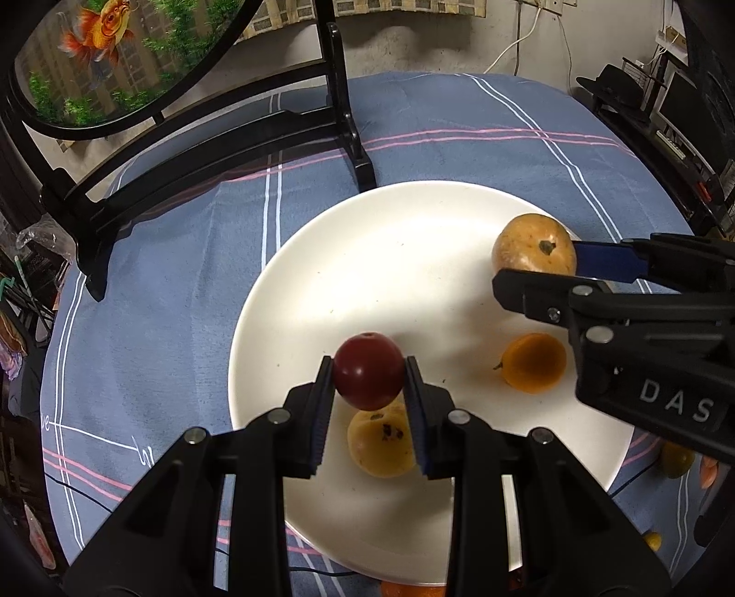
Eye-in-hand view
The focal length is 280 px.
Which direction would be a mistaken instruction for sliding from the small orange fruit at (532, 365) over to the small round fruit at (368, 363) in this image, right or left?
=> Right.
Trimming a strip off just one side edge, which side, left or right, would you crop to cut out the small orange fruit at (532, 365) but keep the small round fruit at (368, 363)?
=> Right.
